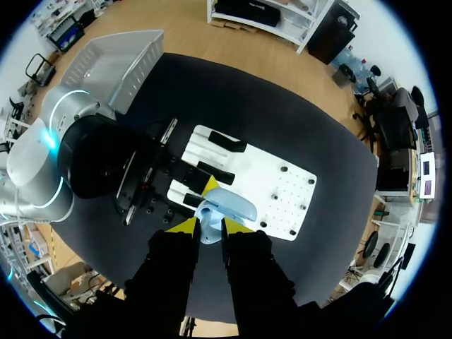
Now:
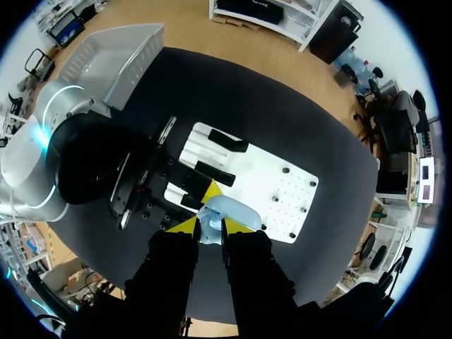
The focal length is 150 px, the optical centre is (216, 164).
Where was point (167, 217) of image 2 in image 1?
[170, 211]
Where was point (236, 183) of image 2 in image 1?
[236, 182]
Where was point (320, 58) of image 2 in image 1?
[319, 59]
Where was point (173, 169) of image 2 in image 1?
[175, 165]
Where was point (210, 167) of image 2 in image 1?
[210, 166]
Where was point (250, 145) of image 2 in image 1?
[248, 145]
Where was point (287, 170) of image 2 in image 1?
[286, 169]
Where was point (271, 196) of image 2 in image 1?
[270, 194]
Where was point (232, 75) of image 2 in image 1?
[230, 79]
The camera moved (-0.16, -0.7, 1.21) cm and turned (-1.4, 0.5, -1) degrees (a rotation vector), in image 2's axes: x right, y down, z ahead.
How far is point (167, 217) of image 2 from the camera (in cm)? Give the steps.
Match in image 1: (170, 211)
Lens distortion: too large to triangulate
Depth by eye ≈ 13.4 cm
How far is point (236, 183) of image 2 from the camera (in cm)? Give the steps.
Match in image 1: (236, 182)
Lens distortion: small
Corrected for the turn = (236, 182) rotated by (1.4, -0.5, 1) degrees = (234, 179)
Parallax in y = 179 − 183 = -4 px, too small to triangulate
Depth by eye ≈ 27.3 cm
